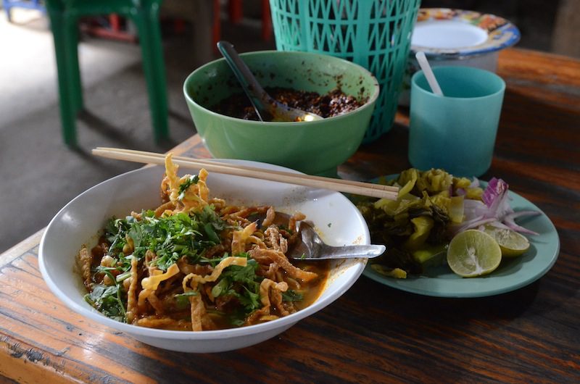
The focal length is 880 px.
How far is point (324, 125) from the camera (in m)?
0.658
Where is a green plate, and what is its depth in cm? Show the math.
Position in the image: (500, 275)
Opposite edges: (367, 277), (558, 240)
Span in pixels = sqrt((558 - 367)**2 + (277 - 240)**2) = 195 px
Physical span ~ 13.4 cm
Distance from the camera = focal length * physical span / span in pixels = 880 * 13.4 / 195 = 60.5 cm
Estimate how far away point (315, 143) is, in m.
0.668
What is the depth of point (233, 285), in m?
0.571
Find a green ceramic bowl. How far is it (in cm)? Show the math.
Position in the image: (278, 135)
Opposite edges: (188, 106), (370, 114)
Span in pixels = sqrt((370 - 188)**2 + (114 - 106)**2) = 182 px
Physical span ~ 14.4 cm
Distance from the camera = focal length * physical span / span in pixels = 880 * 14.4 / 182 = 69.6 cm
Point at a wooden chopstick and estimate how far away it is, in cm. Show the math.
Position in the image: (253, 173)
Opposite edges: (94, 149), (396, 193)
Span in pixels = sqrt((396 - 94)**2 + (193 - 149)**2) = 305 px
Physical span ~ 22.3 cm
Distance from the camera = focal length * physical span / span in pixels = 880 * 22.3 / 305 = 64.3 cm
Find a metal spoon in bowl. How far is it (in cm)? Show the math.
Position in the image: (318, 246)
Opposite edges: (249, 217), (382, 253)
Span in pixels = sqrt((382 - 249)**2 + (253 - 217)**2) = 138 px
Physical span ~ 9.7 cm
Distance from the camera = focal length * physical span / span in pixels = 880 * 9.7 / 138 = 61.9 cm
